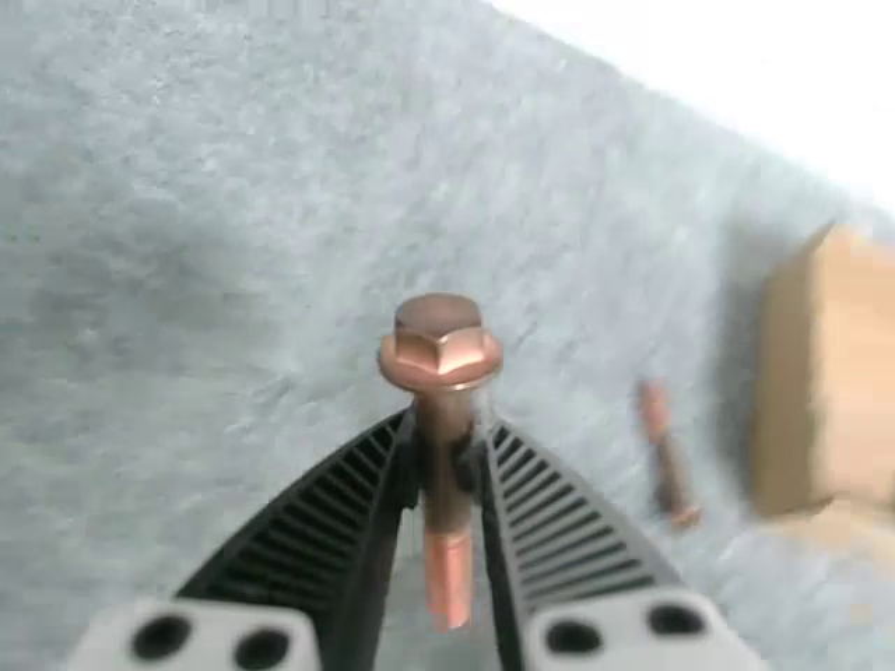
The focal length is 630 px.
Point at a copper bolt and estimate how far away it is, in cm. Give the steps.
Location: (676, 502)
Edges: (644, 382), (685, 526)
Size in pixels = sqrt((685 - 644)^2 + (526 - 382)^2) = 150 px
Physical size: about 7.3 cm
Depth = focal length * physical size / size in pixels = 630 * 7.3 / 150 = 30.7 cm
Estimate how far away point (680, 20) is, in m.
0.39
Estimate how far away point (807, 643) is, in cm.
29.2
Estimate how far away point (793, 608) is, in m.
0.30
